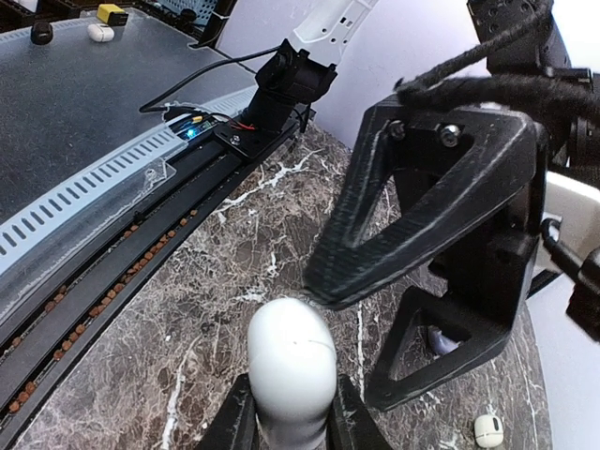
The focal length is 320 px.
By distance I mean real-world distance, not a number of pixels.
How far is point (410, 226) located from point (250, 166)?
356mm

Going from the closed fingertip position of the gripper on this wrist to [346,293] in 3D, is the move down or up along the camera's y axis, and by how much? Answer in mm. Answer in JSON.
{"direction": "up", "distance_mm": 35}

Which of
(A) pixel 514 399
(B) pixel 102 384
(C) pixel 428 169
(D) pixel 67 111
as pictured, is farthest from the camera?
(A) pixel 514 399

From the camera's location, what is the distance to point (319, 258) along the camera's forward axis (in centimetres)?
8.9

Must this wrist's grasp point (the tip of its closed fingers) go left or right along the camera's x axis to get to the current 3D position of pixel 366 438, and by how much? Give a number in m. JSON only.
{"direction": "right", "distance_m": 0.016}

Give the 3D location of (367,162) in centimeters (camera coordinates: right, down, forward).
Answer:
(2.5, -2.1, 10.3)

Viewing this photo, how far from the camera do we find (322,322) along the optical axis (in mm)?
85

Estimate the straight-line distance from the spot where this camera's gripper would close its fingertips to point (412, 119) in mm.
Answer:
99

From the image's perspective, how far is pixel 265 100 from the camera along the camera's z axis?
0.430 meters

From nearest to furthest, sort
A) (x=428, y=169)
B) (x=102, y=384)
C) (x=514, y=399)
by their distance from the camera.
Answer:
1. (x=428, y=169)
2. (x=102, y=384)
3. (x=514, y=399)

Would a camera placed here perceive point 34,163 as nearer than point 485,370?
Yes

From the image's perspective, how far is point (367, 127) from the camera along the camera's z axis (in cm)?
11.3

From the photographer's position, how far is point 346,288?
0.078 meters

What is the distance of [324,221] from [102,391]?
0.323 meters

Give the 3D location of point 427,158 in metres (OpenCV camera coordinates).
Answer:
(0.048, -0.023, 0.103)

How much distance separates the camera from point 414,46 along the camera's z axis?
520 millimetres

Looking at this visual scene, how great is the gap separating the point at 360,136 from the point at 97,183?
0.864 ft

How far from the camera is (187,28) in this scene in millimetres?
624

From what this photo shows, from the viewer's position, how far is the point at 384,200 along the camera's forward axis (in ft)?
1.819

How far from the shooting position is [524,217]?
0.360ft

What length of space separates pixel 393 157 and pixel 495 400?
0.459 m

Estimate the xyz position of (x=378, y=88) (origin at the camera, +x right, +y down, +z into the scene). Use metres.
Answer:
(0.175, -0.275, 0.589)

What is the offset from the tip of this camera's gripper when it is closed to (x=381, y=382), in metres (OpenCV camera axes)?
(0.043, 0.023, 0.044)

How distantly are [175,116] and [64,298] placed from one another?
0.942 ft

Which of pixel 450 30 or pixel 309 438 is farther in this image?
pixel 450 30
